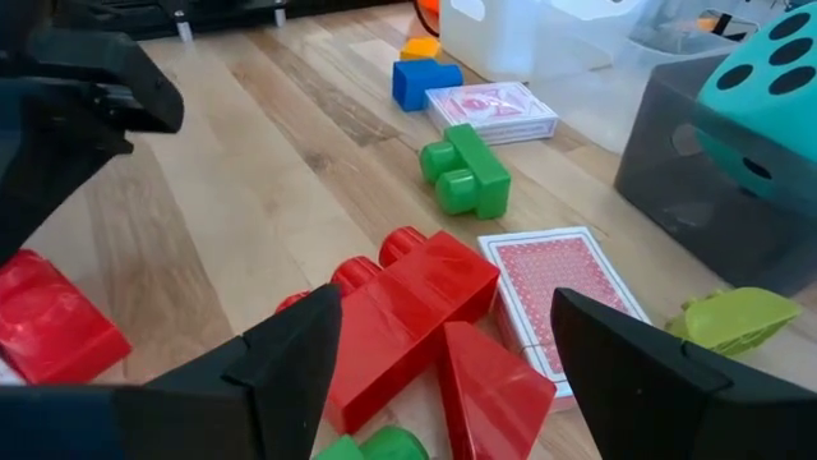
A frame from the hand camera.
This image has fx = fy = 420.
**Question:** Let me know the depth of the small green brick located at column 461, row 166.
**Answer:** 26.5 cm

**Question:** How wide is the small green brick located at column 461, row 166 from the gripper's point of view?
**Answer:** 4.3 cm

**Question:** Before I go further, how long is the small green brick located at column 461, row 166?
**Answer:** 6.2 cm

